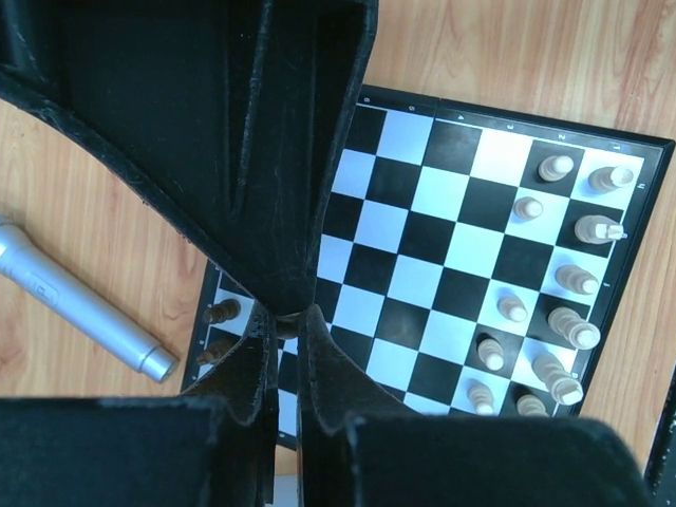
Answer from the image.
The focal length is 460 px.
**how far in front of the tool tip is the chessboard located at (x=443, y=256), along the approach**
11.9 cm

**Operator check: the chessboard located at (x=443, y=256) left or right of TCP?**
right

